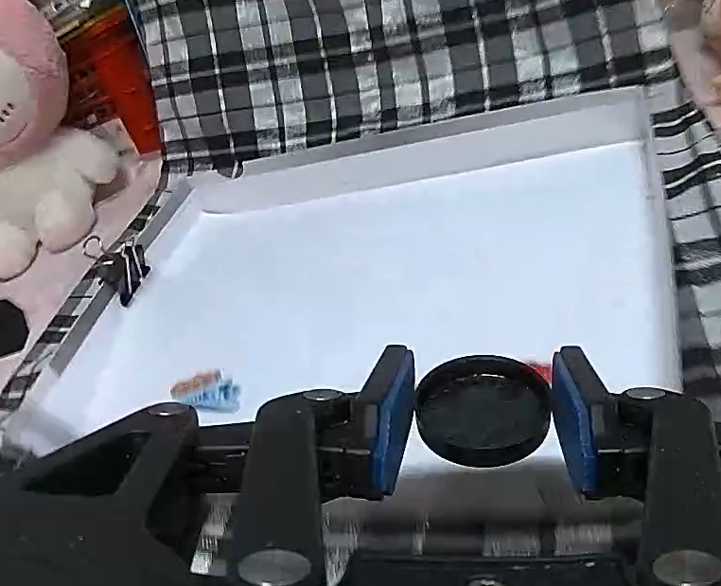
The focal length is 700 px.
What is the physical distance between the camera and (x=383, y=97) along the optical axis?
47.2 centimetres

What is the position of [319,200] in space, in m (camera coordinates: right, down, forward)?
(-0.026, -0.056, 0.431)

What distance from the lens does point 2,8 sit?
460 mm

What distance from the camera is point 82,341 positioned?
1.209 feet

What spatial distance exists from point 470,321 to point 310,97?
0.857 feet

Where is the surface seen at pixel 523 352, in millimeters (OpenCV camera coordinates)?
(64, 24, 274)

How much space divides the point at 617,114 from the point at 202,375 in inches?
9.69

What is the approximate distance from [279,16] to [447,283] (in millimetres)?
267

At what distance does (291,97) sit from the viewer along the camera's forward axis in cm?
49.9

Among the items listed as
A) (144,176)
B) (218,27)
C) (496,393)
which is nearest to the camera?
(496,393)

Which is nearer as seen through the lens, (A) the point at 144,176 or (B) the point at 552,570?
(B) the point at 552,570

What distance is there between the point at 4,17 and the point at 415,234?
36.1cm

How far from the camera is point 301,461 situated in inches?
3.23

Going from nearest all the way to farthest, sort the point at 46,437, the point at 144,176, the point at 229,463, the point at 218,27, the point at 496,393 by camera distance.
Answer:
the point at 229,463 < the point at 496,393 < the point at 46,437 < the point at 218,27 < the point at 144,176

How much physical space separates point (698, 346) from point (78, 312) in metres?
0.375

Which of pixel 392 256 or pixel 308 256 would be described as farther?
pixel 308 256

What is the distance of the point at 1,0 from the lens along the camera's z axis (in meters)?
0.460

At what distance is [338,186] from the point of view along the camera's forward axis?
0.423m

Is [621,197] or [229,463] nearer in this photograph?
[229,463]

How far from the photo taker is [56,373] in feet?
1.138

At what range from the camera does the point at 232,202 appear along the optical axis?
455 mm

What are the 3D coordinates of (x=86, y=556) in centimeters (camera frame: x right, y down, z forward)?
(-2.7, 2.5, 6.1)

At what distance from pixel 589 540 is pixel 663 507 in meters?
0.154
